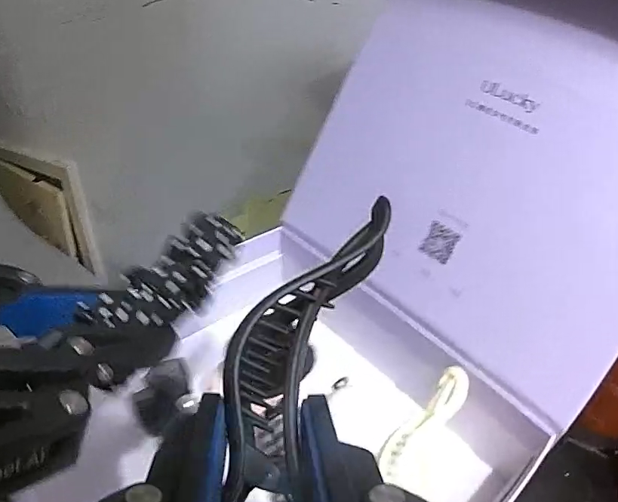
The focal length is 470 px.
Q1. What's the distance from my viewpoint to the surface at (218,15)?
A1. 17.4 inches.

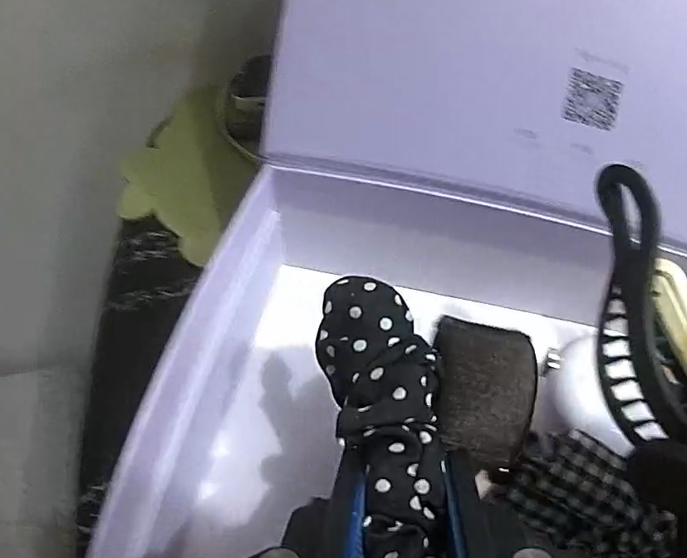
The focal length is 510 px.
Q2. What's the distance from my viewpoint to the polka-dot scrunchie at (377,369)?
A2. 4.7 inches.

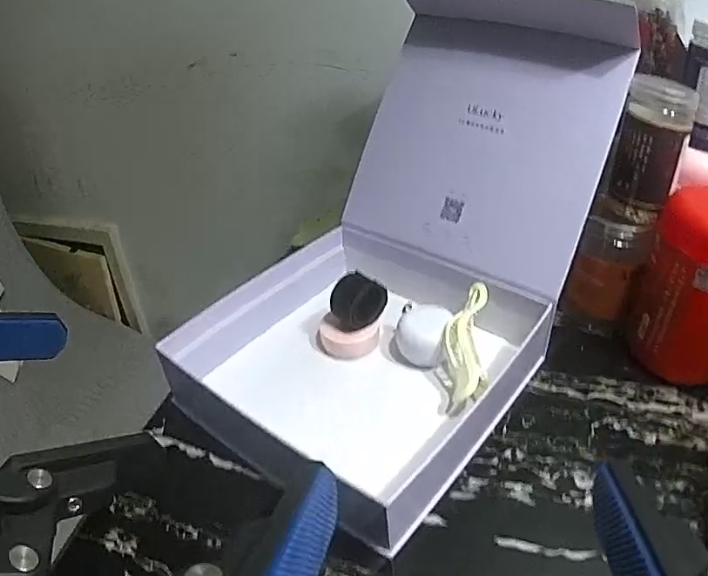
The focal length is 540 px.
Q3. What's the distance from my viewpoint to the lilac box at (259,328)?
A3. 18.4 inches.

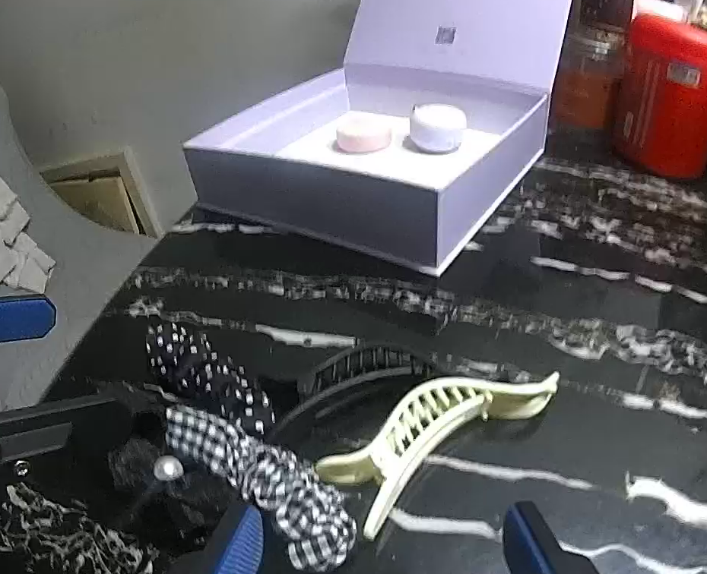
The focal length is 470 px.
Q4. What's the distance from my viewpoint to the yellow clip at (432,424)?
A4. 7.0 inches.

